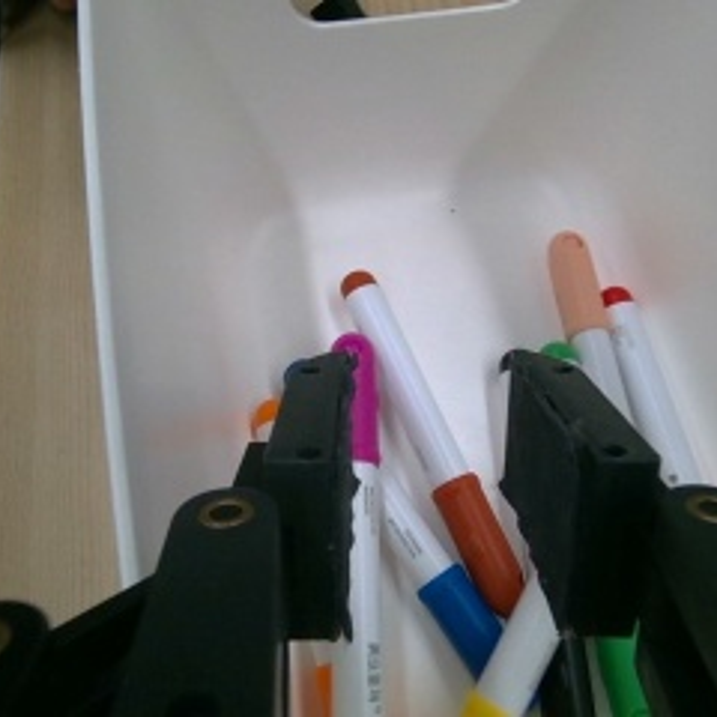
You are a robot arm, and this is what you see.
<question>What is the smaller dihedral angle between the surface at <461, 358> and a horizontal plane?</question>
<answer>0 degrees</answer>
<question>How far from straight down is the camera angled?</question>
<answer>25 degrees</answer>
